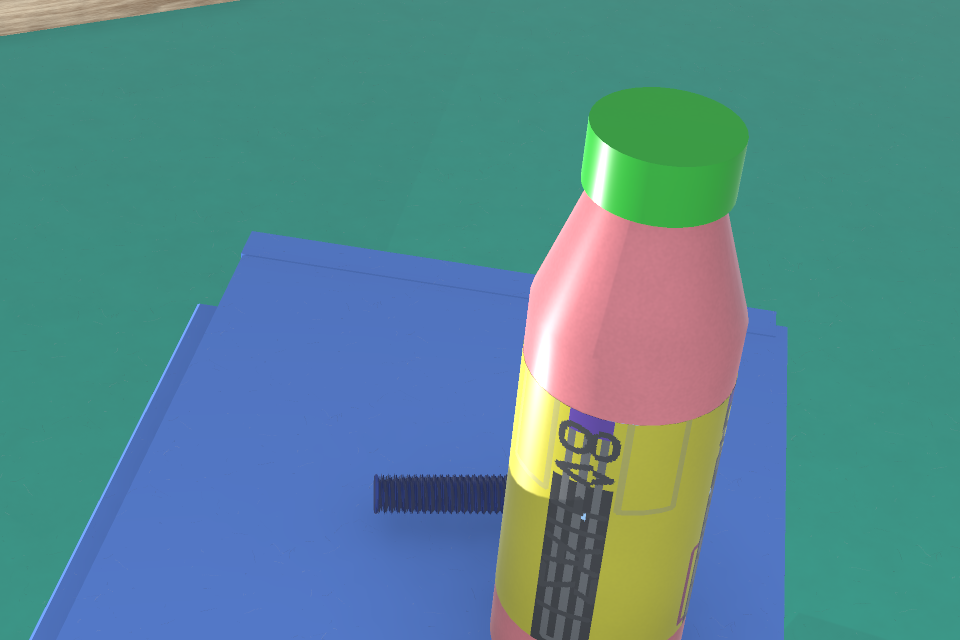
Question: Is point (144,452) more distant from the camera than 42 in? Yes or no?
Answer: No.

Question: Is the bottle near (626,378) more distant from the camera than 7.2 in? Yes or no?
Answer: Yes.

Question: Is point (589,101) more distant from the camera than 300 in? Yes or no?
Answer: No.

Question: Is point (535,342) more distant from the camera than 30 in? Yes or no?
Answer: No.

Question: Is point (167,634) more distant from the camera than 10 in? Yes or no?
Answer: Yes.

